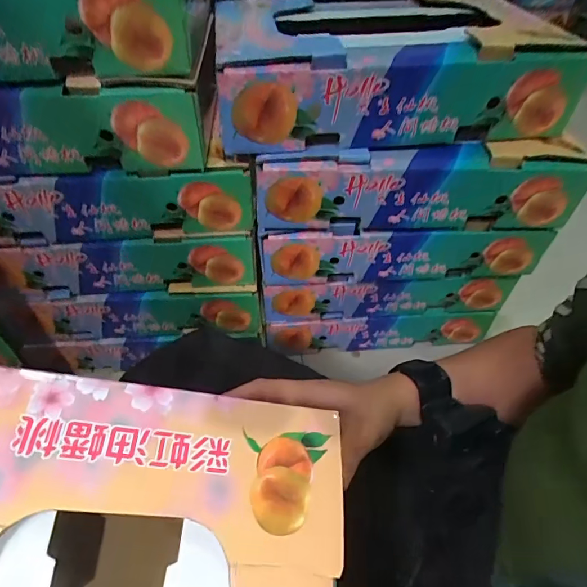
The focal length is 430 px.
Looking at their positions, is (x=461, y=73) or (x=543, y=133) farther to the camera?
(x=543, y=133)

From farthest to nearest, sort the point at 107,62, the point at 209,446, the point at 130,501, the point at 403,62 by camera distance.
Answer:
1. the point at 403,62
2. the point at 107,62
3. the point at 209,446
4. the point at 130,501

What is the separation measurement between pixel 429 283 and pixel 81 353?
58.7cm

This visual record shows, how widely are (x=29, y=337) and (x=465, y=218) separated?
678 mm

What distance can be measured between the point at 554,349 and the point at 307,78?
35.3cm

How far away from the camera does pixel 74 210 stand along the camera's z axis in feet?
1.714

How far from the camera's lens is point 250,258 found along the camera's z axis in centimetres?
60.4

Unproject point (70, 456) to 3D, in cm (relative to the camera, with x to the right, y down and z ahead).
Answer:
(-11.8, 8.7, 21.9)

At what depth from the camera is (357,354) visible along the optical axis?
0.792 m

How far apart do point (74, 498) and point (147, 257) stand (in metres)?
0.419

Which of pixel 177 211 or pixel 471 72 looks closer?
pixel 471 72

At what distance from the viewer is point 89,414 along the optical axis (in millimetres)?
232

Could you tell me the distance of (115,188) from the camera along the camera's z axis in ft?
1.669

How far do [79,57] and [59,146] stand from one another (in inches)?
3.82

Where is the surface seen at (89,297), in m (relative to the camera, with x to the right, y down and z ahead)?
(-0.303, 0.006, 0.623)

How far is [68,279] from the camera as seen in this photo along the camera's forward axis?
0.599 metres

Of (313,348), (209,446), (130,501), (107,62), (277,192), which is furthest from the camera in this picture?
(313,348)

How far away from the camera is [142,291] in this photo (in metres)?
0.626

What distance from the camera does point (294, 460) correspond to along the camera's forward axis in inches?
10.10

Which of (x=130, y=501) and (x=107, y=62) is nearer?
(x=130, y=501)

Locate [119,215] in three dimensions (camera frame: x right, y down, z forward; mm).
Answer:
(-220, -97, 535)

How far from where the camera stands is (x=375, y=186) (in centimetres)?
51.6

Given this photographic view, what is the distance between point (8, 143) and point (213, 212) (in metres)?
0.230
